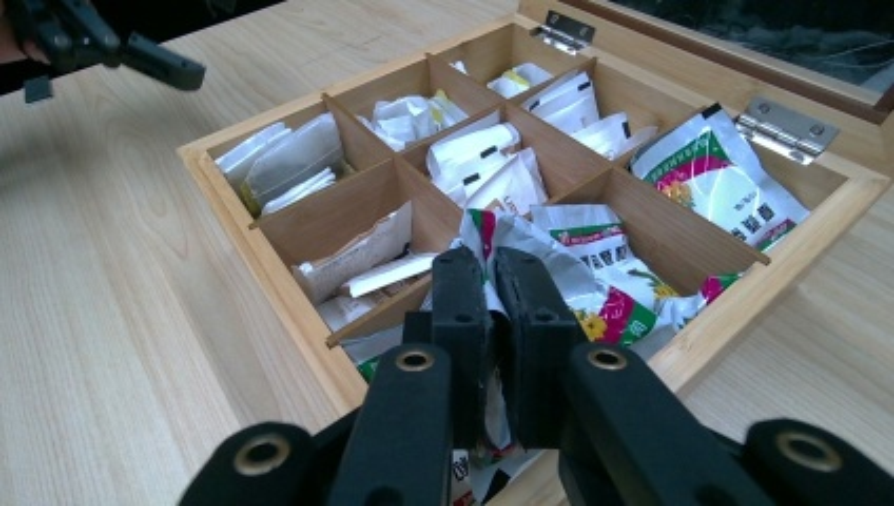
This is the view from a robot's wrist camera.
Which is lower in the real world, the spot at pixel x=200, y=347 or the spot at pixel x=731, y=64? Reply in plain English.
The one that's lower is the spot at pixel x=200, y=347.

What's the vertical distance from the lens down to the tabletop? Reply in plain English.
The camera is 0.208 m above the tabletop.

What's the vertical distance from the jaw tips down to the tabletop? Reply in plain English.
The tool tip's height over the tabletop is 0.118 m.

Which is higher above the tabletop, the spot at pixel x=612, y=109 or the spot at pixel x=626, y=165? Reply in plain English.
The one that's higher is the spot at pixel x=626, y=165.

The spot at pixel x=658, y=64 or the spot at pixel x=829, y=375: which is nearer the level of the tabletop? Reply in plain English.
The one that's lower is the spot at pixel x=829, y=375.

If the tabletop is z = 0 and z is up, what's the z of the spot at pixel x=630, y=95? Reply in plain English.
The spot at pixel x=630, y=95 is 0.064 m above the tabletop.

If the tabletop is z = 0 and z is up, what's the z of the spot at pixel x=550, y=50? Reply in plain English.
Relative to the tabletop, the height of the spot at pixel x=550, y=50 is 0.067 m.

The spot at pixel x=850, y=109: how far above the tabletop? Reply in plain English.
Measured up from the tabletop, the spot at pixel x=850, y=109 is at 0.089 m.

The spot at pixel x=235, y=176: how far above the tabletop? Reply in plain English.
Measured up from the tabletop, the spot at pixel x=235, y=176 is at 0.067 m.

